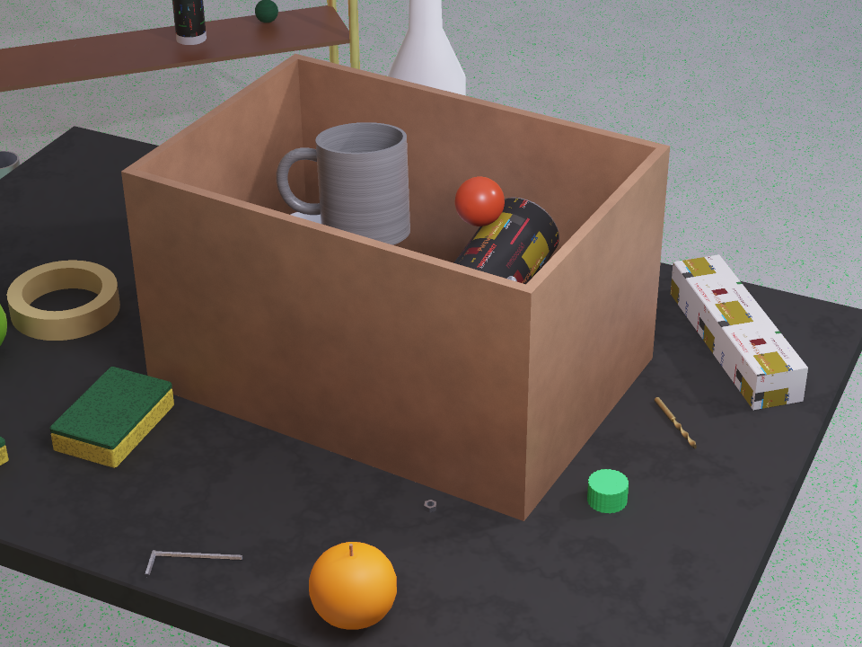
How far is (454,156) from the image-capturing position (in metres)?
1.507

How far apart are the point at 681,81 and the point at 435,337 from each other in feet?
7.424

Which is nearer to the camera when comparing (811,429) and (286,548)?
(286,548)

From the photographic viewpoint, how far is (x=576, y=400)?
4.480 feet

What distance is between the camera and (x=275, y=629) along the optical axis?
1.235 m

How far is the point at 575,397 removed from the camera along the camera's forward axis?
136.0 centimetres

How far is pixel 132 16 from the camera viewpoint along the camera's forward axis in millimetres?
3717

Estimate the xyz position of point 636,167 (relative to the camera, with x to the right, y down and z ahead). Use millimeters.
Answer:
(176, -133, 1413)

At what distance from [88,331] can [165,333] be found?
14.5cm

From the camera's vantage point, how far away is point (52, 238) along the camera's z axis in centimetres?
170.3

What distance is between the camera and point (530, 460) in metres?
1.306

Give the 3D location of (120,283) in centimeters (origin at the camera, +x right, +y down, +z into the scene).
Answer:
(-30.7, -4.0, 163.1)

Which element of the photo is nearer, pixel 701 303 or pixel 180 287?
pixel 180 287

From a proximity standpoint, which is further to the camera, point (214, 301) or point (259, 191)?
point (259, 191)

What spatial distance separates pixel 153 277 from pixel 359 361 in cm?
20.7

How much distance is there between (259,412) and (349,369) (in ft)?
0.410

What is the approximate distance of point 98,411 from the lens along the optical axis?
1416 millimetres
